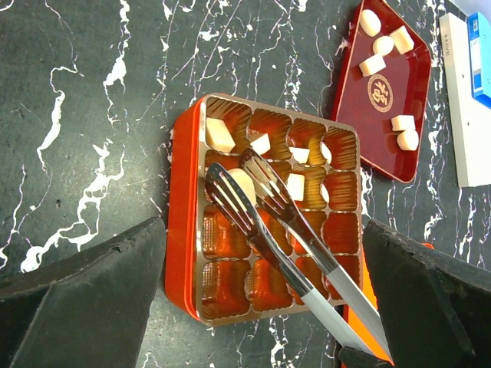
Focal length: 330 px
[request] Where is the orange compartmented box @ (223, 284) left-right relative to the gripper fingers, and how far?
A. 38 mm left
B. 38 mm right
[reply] A
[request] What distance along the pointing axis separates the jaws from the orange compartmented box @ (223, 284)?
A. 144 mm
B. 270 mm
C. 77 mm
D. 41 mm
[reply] D
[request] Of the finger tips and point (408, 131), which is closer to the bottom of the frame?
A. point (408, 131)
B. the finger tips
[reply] B
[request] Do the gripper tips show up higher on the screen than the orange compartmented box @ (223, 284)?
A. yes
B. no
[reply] A
